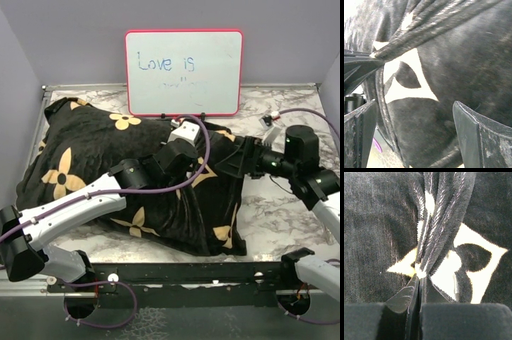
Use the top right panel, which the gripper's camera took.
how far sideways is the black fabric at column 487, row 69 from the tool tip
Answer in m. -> Something like 0.077 meters to the right.
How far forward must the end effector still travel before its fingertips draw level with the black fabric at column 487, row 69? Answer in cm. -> 3.4 centimeters or so.
